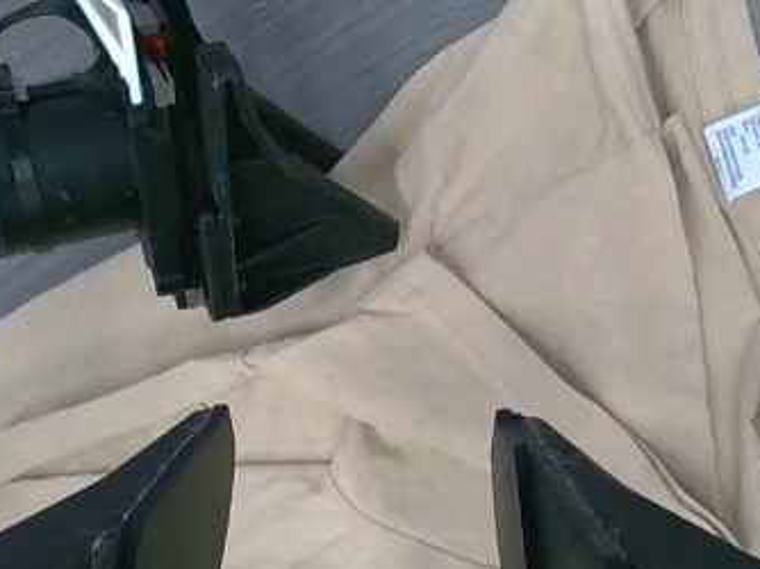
[request] which direction does the tan cloth near column 574, row 281 have to move sideways to be centered in the pic?
[reply] left
[request] With the tan cloth near column 574, row 281 as the goal, is the required motion of the white label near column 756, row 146 to the left or to the right in the image?
[reply] left
[request] In the picture, does the path from the tan cloth near column 574, row 281 to the white label go down or up?
[reply] up
[request] i'm wondering: would 10 inches forward take the fingertips past the white label? Write 1 for yes and 0 for no.
[reply] 1
